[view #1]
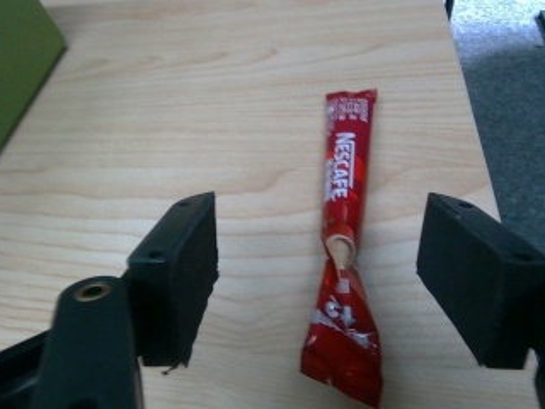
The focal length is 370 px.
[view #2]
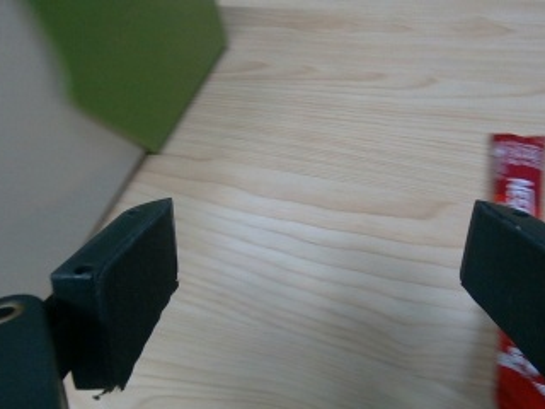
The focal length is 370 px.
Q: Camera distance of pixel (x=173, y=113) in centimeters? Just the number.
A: 23.7
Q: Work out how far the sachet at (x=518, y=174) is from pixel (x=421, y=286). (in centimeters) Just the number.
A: 7.2
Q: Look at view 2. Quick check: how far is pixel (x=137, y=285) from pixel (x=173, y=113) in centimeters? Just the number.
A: 18.3
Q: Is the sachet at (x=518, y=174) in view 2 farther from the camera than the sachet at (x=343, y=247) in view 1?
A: Yep.
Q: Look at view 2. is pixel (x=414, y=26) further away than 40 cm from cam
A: Nope.
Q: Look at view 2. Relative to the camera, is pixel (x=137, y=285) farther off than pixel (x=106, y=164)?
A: Nope.
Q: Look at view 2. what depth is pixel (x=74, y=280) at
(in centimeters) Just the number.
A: 6.2
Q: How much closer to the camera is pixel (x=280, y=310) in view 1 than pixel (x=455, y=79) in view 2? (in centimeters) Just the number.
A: 9.0
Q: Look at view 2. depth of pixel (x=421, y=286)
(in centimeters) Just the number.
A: 16.0
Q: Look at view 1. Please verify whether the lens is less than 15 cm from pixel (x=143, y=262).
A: Yep.
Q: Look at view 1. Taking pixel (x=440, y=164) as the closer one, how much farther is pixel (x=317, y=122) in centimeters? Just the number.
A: 2.6
